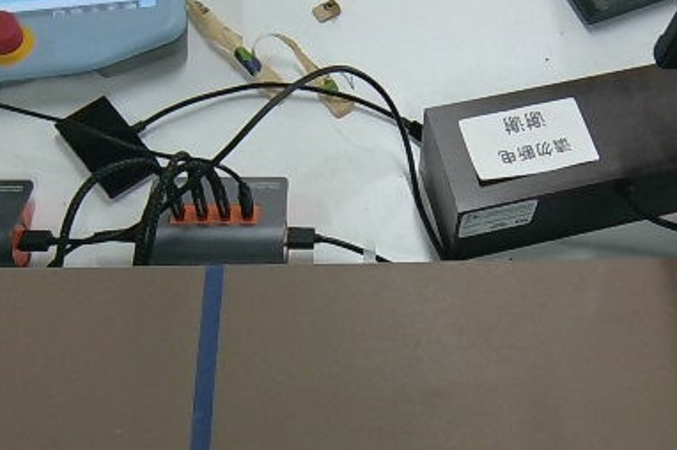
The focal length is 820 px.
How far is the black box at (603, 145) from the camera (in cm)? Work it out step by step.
True span ≈ 9.9 cm
Opposite edges: (589, 78), (620, 223)
Span in the image = √((620 - 589)² + (223 - 78)²) = 148 px
Depth = focal length · true span / span in the image = 820 · 9.9 / 148 = 54.9 cm
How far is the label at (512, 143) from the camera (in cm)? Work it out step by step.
True span ≈ 7.8 cm
Opposite edges: (470, 152), (586, 128)
Span in the image = √((586 - 470)² + (152 - 128)²) = 118 px
Depth = focal length · true span / span in the image = 820 · 7.8 / 118 = 54.2 cm
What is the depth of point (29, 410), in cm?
41.2
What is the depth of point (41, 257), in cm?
55.7
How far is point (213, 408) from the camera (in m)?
0.415
